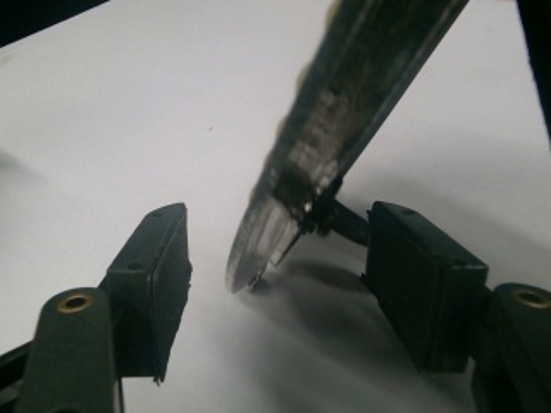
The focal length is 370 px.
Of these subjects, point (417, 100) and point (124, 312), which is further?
point (417, 100)

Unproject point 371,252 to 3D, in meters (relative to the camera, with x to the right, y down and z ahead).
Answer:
(0.025, 0.012, 0.101)

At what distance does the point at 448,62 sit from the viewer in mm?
259

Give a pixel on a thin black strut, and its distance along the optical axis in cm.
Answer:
[338,221], 15.6 cm

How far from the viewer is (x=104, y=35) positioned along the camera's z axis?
0.362 meters

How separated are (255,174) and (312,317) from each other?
85mm

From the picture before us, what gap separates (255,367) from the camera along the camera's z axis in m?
0.126

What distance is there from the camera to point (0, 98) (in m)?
0.287

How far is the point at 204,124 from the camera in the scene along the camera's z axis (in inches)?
9.18

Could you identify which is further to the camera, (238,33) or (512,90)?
(238,33)

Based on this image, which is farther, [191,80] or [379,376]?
[191,80]

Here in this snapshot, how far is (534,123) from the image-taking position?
0.680 feet

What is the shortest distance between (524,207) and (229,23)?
0.960 ft

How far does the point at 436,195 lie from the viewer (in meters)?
0.176

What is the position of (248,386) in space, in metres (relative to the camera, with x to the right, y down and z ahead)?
(-0.009, 0.059, 0.121)

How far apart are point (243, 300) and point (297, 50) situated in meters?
0.218

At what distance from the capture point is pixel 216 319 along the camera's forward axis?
139mm
